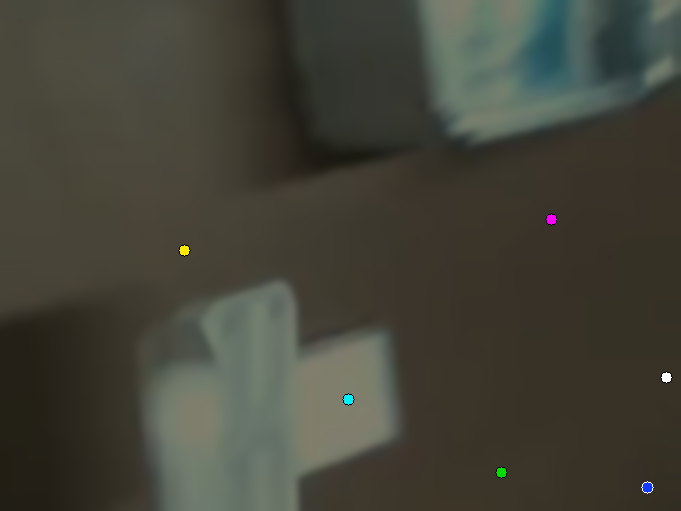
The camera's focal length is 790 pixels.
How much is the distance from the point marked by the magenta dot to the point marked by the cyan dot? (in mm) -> 216
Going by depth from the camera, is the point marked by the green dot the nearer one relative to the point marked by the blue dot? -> yes
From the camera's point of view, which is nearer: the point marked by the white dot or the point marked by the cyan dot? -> point marked by the cyan dot
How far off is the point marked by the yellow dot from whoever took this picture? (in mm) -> 417
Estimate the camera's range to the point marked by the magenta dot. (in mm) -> 576
